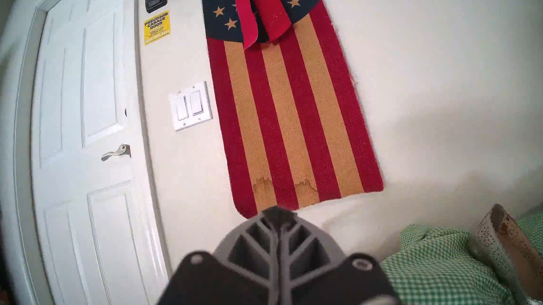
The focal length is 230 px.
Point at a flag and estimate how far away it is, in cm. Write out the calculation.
Position in the image: (297, 142)
Edges: (217, 108), (347, 68)
Span in the image = √((347 - 217)² + (108 - 68)²) = 136 px
Physical span ≈ 34.0 cm
Depth = focal length × physical span / span in the image = 230 × 34.0 / 136 = 57.5 cm
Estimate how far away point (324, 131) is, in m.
0.543
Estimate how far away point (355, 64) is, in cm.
55.3
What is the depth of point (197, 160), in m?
0.606
